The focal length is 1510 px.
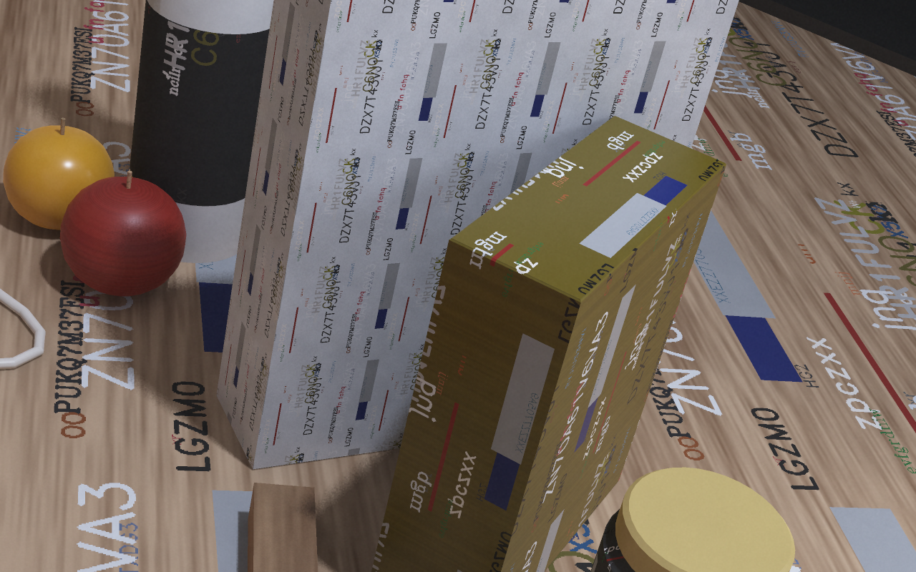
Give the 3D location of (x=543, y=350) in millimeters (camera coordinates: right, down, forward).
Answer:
(34, 26, 595)

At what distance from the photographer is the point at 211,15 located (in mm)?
812

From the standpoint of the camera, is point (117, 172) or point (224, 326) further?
point (117, 172)

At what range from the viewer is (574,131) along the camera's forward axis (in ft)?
2.355

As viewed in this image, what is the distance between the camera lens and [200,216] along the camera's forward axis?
88.2cm

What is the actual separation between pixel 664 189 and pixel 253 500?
23.8cm

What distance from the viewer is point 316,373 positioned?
0.737 meters

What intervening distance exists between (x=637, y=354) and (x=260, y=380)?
183 mm

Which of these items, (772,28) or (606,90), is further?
(772,28)

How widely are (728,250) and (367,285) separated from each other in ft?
1.310

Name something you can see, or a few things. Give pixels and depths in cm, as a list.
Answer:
- box (544, 354): 59.6 cm

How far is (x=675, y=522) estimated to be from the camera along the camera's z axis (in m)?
0.577

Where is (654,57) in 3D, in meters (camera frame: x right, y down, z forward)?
(0.093, -0.108, 0.712)

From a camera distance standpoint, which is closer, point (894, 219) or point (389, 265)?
point (389, 265)

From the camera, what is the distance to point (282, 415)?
74.4cm

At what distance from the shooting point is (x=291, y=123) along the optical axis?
2.200 ft

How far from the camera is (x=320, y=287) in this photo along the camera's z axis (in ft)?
2.319

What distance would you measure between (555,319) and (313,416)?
20.6 centimetres
